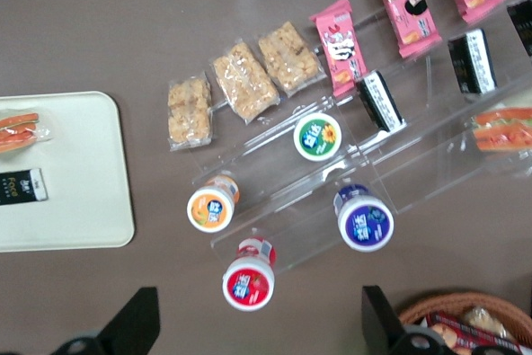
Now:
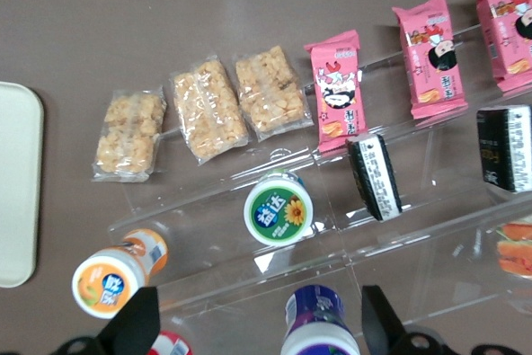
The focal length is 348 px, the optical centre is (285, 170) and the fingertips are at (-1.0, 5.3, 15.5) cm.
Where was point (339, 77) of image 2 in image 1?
[340, 36]
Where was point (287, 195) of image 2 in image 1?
[321, 122]
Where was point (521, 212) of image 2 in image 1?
[487, 106]
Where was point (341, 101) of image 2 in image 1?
[345, 54]
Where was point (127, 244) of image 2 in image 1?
[212, 183]
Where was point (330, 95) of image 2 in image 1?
[336, 51]
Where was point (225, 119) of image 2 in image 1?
[260, 86]
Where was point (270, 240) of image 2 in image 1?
[315, 156]
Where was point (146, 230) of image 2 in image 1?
[220, 175]
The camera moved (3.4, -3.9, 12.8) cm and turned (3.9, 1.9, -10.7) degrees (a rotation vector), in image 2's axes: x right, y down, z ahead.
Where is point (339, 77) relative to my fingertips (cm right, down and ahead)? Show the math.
Match in image 1: (340, 36)
Lens distortion: small
With the camera's turn undone = (340, 36) rotated by (-3.9, -1.9, 10.7) degrees = (348, 74)
Disparity in x = 348 - 339 = 9 px, too small to triangulate
Depth ≈ 36.3 cm
Right of the camera = (x - centre x) · depth / focal length = (339 - 285) · 36.3 / 348 = 5.6 cm
Down from the camera = (y - centre y) · depth / focal length = (77 - 170) · 36.3 / 348 = -9.7 cm
Offset = (right, down, depth) - fingertips = (5.6, -9.7, 36.3) - (-1.0, 5.3, 15.5) = (6.6, -15.0, 20.8) cm
Between the fingers? no
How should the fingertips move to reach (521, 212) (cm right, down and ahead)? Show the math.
Match in image 1: (487, 106)
Lens distortion: small
With the camera's turn undone = (487, 106) rotated by (-3.9, -1.9, 10.7) degrees = (477, 167)
Disparity in y = 167 - 212 = -45 px
Pixels from centre = 167 - 170 = -3 px
Depth = (focal length · move down - pixels from centre · move ahead) / disparity = (348 · (-3.9) - (-3) · 12.8) / (-45) = (-1357.2 - (-38.4)) / (-45) = -1318.8 / (-45) = 29.3 cm
Right of the camera ≈ 20.2 cm
Down from the camera ≈ 3.6 cm
Offset = (right, down, depth) - fingertips = (20.2, 3.6, 29.3) - (-1.0, 5.3, 15.5) = (21.2, -1.7, 13.8) cm
Between the fingers? no
